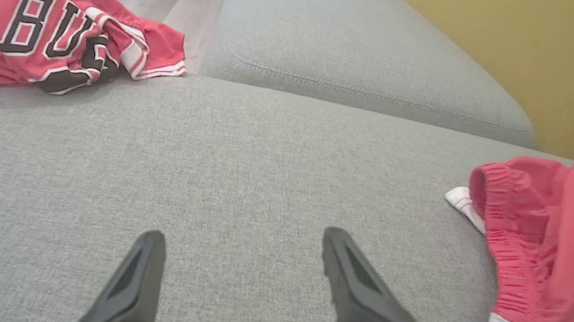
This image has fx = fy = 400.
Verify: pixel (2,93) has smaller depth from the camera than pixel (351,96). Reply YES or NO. YES
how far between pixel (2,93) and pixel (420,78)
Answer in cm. 57.6 cm
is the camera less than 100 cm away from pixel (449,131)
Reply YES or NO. YES
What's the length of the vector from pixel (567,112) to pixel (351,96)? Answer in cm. 37.4 cm
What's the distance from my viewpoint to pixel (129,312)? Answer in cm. 7.2 cm
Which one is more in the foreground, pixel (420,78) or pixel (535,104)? pixel (420,78)
